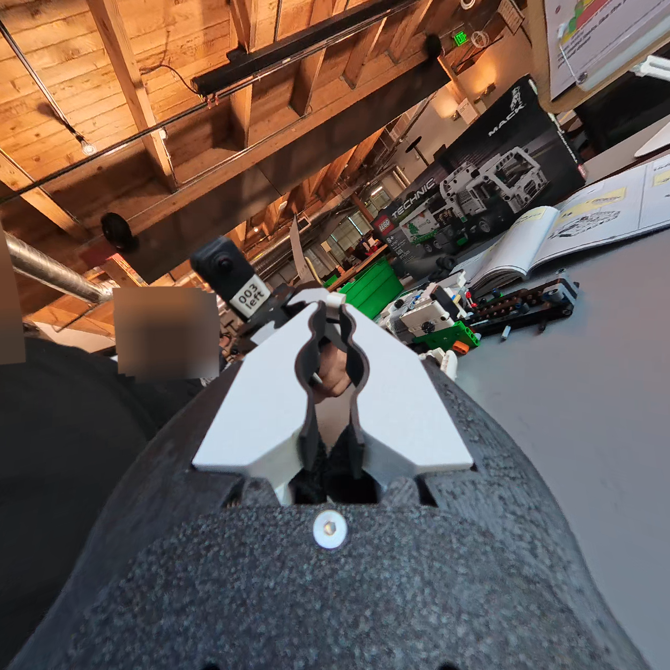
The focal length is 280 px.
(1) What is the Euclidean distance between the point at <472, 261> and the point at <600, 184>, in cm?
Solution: 19.1 cm
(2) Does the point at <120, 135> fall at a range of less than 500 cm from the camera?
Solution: yes
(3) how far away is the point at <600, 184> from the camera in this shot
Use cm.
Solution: 35.8 cm
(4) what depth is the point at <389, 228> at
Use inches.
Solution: 26.7 in
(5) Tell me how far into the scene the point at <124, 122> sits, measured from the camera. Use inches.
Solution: 114.3 in
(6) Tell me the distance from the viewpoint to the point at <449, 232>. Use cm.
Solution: 60.4 cm
